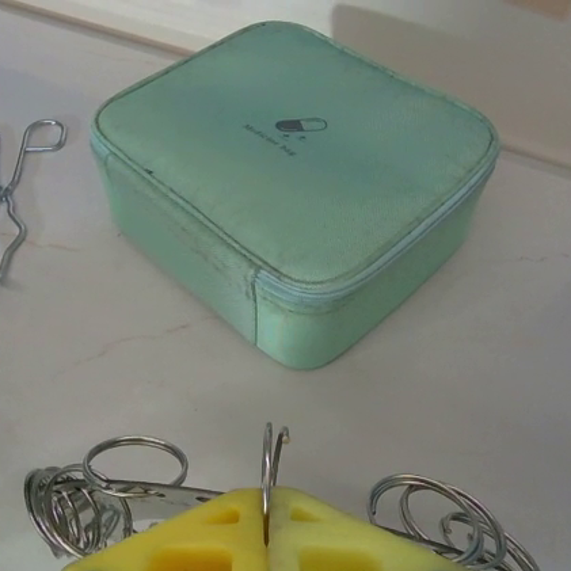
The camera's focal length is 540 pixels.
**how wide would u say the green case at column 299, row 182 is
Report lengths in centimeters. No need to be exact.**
About 26cm.

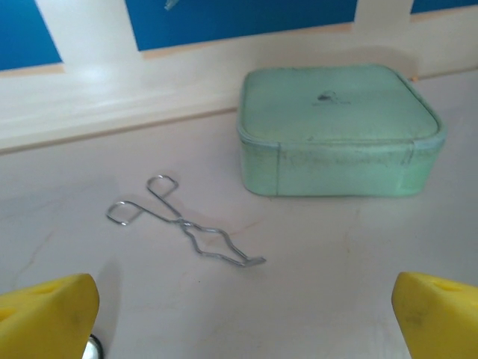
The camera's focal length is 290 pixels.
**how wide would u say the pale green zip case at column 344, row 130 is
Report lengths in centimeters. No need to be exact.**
About 25cm.

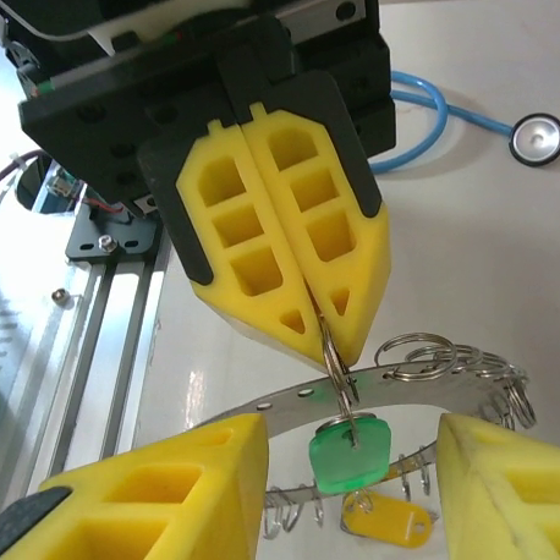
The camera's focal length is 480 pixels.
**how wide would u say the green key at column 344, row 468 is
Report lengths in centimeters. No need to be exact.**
About 2cm.

